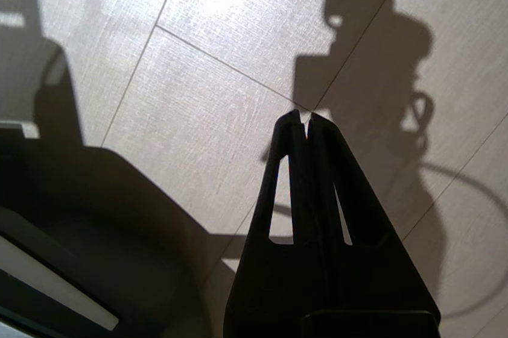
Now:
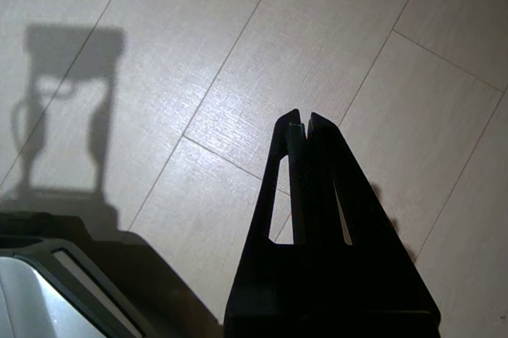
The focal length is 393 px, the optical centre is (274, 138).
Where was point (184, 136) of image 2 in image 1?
[158, 26]
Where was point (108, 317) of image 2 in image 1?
[65, 317]
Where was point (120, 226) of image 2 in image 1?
[89, 142]
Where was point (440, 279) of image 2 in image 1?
[475, 204]
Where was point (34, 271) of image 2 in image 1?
out of view
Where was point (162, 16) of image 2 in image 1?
out of view
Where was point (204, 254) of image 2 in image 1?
[197, 174]
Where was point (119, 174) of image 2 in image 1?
[77, 78]
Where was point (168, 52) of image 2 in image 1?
out of view
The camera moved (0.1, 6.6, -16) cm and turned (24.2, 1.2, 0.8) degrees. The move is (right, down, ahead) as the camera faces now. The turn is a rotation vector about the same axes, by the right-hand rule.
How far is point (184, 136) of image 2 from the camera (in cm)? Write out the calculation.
Match in image 1: (158, 26)
Lens distortion: small
With the camera's turn undone = (158, 26) rotated by (-24.2, -1.2, -0.8) degrees = (152, 197)
Parallax in y = 197 - 136 = 61 px
Pixels from centre = 197 - 138 = 59 px
Depth = (focal length * move down - pixels from centre * move ahead) / parallax = (393 * 6.6 - 59 * (-16)) / 61 = (2593.8 - (-944)) / 61 = 3537.8 / 61 = 58.0 cm
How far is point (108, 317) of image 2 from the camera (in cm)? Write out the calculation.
Match in image 1: (65, 317)
Lens distortion: small
With the camera's turn undone = (65, 317) rotated by (-24.2, -1.2, -0.8) degrees = (-24, 596)
Parallax in y = 596 - 317 = 279 px
Pixels from centre = 596 - 138 = 458 px
Depth = (focal length * move down - pixels from centre * move ahead) / parallax = (393 * 6.6 - 458 * (-16)) / 279 = (2593.8 - (-7328)) / 279 = 9921.8 / 279 = 35.6 cm
